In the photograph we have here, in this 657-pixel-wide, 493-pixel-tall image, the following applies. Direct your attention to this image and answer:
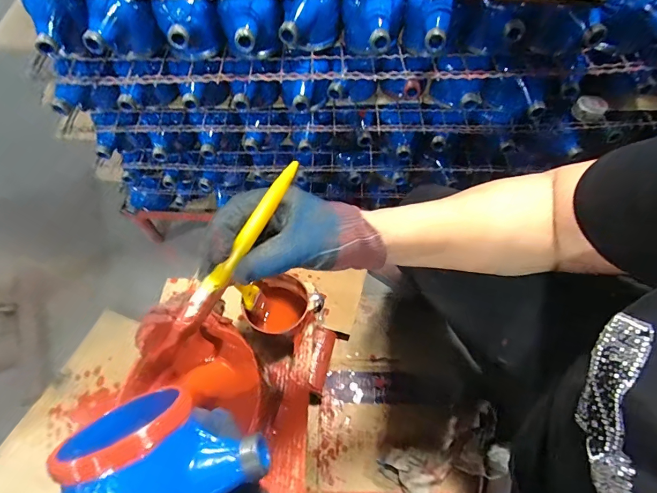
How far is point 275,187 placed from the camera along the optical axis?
28.2cm

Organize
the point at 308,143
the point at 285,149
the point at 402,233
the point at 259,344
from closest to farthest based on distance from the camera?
the point at 402,233 → the point at 259,344 → the point at 308,143 → the point at 285,149

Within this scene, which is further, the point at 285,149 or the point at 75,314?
the point at 75,314

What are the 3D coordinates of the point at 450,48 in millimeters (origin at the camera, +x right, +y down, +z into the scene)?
(173, -280, 536)

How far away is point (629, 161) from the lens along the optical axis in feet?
0.997

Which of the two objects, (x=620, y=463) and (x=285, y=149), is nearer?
(x=620, y=463)

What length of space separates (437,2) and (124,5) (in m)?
0.404

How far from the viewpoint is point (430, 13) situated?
0.490 metres

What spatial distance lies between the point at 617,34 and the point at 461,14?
0.226m

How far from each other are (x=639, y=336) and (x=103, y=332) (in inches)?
36.26

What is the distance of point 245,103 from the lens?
56.9 cm

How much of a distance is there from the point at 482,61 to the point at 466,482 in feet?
2.282

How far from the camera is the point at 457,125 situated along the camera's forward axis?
2.030ft

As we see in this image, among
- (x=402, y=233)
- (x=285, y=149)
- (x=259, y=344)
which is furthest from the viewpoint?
(x=285, y=149)

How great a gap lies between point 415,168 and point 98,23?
52.2cm

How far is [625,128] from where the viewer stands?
1.999ft

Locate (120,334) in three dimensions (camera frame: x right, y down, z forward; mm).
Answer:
(-452, 192, 824)

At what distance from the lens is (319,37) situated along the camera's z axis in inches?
21.49

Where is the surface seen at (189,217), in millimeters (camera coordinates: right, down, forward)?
(-323, -68, 883)

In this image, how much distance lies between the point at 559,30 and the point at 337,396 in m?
0.692

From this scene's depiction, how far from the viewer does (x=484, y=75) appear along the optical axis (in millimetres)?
530

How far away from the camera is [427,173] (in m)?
0.712

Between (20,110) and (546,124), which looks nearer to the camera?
(546,124)
